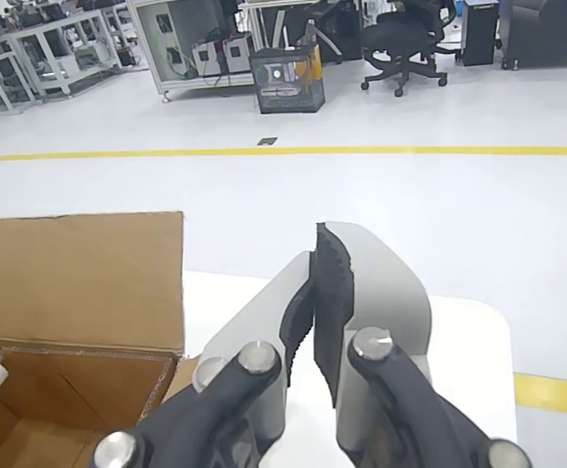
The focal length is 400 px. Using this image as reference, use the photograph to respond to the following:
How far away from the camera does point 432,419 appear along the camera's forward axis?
0.213 feet

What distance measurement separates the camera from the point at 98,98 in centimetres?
439.0

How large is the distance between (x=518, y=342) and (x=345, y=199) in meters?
1.041

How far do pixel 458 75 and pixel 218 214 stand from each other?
227.0 cm

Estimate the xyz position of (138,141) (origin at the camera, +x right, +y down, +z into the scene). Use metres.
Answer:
(-1.096, -0.677, 3.108)

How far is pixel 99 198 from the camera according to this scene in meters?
2.458

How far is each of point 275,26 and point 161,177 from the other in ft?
4.787

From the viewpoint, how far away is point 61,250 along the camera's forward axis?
0.365m

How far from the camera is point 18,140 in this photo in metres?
3.712

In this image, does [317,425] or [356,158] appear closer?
[317,425]

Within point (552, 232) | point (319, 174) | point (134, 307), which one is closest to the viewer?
point (134, 307)

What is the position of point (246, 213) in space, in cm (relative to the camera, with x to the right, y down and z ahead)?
(-19.2, -8.9, 200.4)

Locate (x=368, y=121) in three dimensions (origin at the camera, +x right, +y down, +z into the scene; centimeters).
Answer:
(55.3, -74.1, 263.3)

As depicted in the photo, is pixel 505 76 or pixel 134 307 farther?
pixel 505 76

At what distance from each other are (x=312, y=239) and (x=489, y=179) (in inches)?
36.19

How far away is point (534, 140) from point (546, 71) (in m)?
1.192

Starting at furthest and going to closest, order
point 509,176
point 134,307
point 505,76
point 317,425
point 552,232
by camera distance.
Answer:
point 505,76 → point 509,176 → point 552,232 → point 317,425 → point 134,307

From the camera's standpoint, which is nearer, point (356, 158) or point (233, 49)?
point (356, 158)

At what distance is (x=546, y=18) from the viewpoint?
2.661 metres

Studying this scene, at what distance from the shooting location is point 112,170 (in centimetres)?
276.8

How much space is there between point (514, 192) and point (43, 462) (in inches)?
74.18

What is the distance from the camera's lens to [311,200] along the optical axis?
1.988 metres

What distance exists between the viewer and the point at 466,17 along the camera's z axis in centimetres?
299.5
